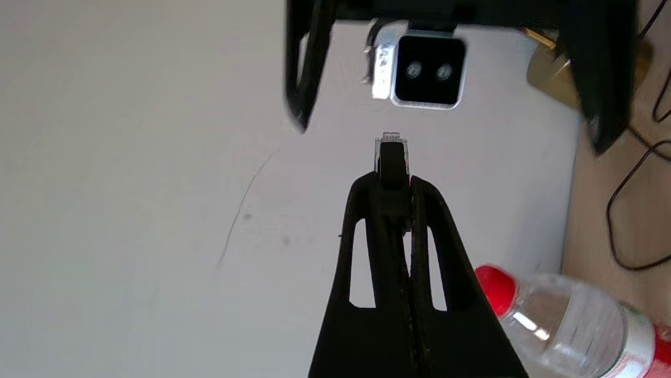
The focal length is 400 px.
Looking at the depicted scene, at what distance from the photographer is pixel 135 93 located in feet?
1.44

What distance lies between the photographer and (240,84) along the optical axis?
0.47m

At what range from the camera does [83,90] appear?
0.43m

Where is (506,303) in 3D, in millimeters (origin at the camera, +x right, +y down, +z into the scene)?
(108, 72, 243)

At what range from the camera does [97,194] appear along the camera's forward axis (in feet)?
1.30

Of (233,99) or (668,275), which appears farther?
(233,99)

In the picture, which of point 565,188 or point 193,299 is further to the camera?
point 565,188

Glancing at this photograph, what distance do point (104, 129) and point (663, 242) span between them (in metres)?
0.56

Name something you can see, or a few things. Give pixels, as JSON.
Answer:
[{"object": "ethernet cable", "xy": [390, 153]}, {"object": "water bottle", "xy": [598, 338]}]

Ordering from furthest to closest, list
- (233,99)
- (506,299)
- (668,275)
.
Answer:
1. (233,99)
2. (668,275)
3. (506,299)

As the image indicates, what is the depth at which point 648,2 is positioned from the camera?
1.758 ft

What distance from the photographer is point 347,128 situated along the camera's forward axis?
481 millimetres

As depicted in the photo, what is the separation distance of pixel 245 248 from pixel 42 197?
0.19 m

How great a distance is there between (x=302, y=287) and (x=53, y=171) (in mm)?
262

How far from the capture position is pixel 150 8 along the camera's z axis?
1.579 feet

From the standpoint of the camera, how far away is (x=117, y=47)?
1.493 feet

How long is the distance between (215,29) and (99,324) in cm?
34.0

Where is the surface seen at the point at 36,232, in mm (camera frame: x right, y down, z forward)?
(-269, 39, 374)
